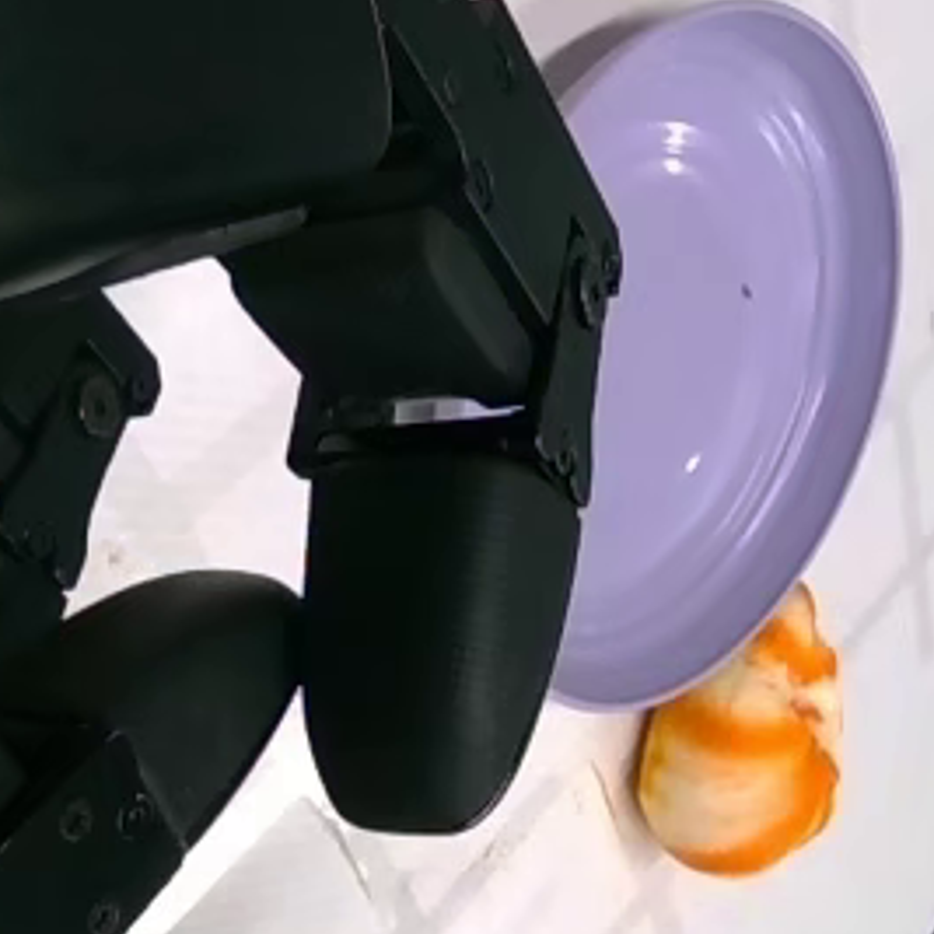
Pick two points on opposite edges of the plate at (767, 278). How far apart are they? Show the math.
Actual span ≈ 20.0 cm
Opposite edges: (723, 1), (727, 655)
Span in pixels = √((727 − 723)² + (655 − 1)²) = 654 px
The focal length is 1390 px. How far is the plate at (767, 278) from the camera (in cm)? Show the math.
Distance = focal length × actual span ÷ span in pixels = 1390 × 20.0 ÷ 654 = 42.5 cm
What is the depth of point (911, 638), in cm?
60.2
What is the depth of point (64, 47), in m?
0.072
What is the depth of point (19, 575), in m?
0.119
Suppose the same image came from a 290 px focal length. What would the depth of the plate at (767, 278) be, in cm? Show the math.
Distance = focal length × actual span ÷ span in pixels = 290 × 20.0 ÷ 654 = 8.9 cm
